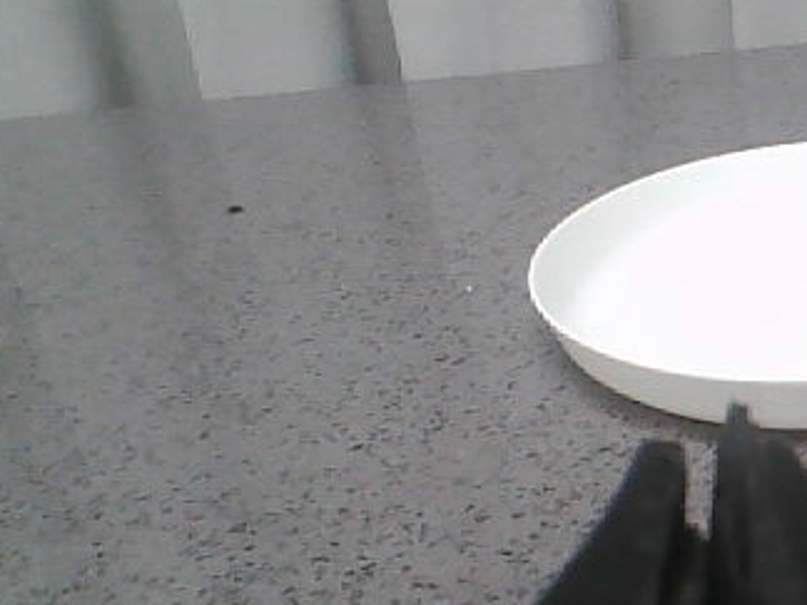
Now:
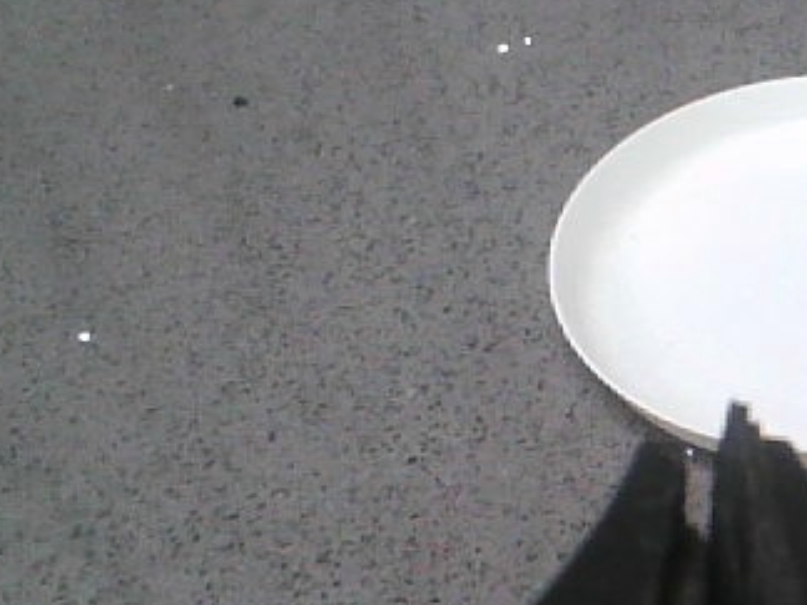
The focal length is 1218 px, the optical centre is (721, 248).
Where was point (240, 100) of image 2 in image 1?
[235, 208]
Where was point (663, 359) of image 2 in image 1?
[649, 359]
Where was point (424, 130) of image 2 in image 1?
[417, 219]
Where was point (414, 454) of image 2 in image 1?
[360, 442]
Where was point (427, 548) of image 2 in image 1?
[360, 516]
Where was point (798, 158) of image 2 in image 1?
[802, 217]
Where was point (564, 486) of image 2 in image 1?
[527, 461]
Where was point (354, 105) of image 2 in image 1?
[350, 207]
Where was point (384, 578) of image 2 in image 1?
[305, 541]
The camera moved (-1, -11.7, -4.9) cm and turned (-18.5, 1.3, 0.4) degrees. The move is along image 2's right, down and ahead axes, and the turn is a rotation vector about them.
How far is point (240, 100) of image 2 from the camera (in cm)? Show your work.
In image 1: (235, 208)
Lens distortion: small
Corrected for the turn = (235, 208) rotated by (18.5, -1.3, -0.4) degrees = (167, -203)
Disparity in y = -203 - 100 = -303 px
Pixels from centre = -203 - 248 = -451 px
Depth = (focal length * move down - pixels from centre * move ahead) / disparity = (1218 * (-11.7) - (-451) * (-4.9)) / (-303) = (-14250.6 - 2209.9) / (-303) = -16460.5 / (-303) = 54.3 cm
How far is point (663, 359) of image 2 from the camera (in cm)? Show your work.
In image 1: (649, 359)
Lens distortion: small
Corrected for the turn = (649, 359) rotated by (18.5, -1.3, -0.4) degrees = (618, -39)
Disparity in y = -39 - 359 = -398 px
Pixels from centre = -39 - 248 = -287 px
Depth = (focal length * move down - pixels from centre * move ahead) / disparity = (1218 * (-11.7) - (-287) * (-4.9)) / (-398) = (-14250.6 - 1406.3) / (-398) = -15656.9 / (-398) = 39.3 cm
